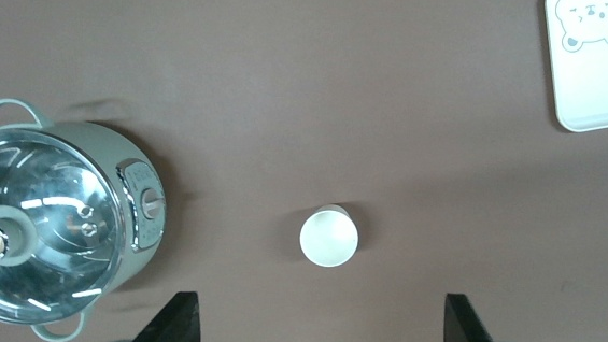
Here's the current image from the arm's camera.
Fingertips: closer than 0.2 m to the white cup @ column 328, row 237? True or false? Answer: False.
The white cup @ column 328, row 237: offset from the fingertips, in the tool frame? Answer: Left: 0.016 m, then down: 0.076 m, then forward: 0.383 m.
